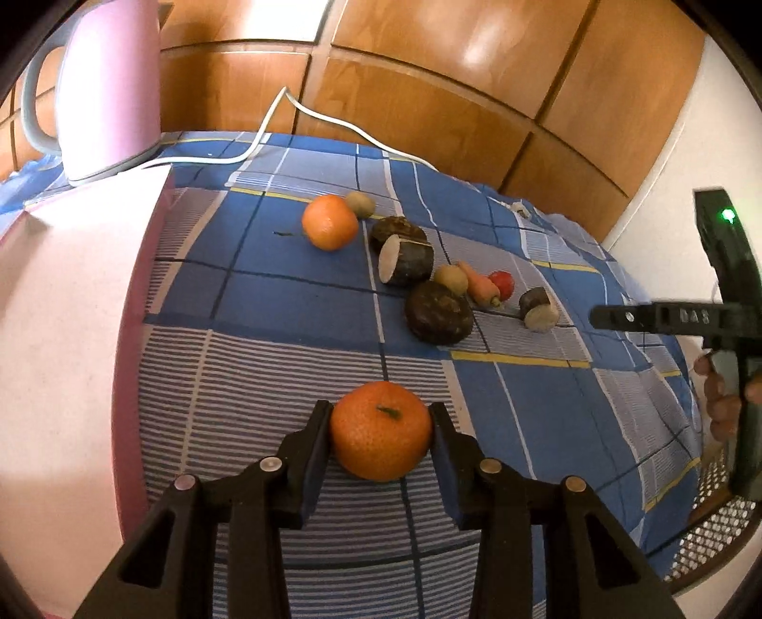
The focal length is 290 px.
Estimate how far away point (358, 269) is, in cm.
20.5
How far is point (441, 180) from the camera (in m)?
0.348
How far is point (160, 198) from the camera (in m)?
0.145
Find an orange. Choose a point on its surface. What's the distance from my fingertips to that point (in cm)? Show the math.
Where the fingertips would meet: pixel (378, 407), depth ~ 13.1 cm
Orange: pixel (379, 424), depth ~ 9.3 cm
Ahead = object depth - fingertip depth = 9.3 - 13.1 = -3.8 cm
Right of the fingertips ~ 0.1 cm
Down from the fingertips ~ -0.4 cm
Total distance = sqrt(ahead**2 + right**2 + down**2) = sqrt((-3.8)**2 + 0.1**2 + (-0.4)**2) = 3.8 cm
